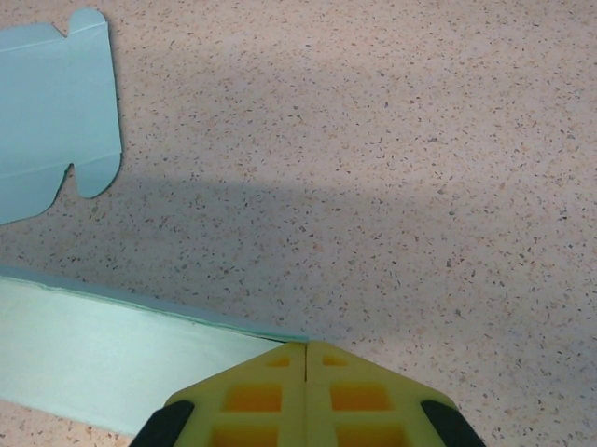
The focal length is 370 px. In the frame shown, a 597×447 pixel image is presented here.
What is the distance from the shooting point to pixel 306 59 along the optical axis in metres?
0.31

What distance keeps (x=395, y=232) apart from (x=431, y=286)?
1.66 inches

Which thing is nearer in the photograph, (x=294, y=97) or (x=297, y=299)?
(x=297, y=299)

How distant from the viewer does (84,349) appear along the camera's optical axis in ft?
0.39

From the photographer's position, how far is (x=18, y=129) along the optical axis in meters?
0.30

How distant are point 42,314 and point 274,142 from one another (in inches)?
7.78

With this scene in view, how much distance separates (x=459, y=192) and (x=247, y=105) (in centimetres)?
17.6

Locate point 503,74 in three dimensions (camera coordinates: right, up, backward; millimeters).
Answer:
(166, 125, -295)

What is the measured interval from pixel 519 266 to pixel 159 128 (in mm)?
281

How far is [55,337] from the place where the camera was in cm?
11.9

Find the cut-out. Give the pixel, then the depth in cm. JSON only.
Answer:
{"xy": [51, 112], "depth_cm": 30.2}

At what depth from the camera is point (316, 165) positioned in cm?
27.1

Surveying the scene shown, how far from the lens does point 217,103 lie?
299 mm

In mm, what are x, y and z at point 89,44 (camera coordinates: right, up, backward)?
(-190, 166, -326)

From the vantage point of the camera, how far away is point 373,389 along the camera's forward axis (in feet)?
0.23

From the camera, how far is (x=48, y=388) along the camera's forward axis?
119 mm

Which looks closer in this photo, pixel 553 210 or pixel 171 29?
pixel 553 210
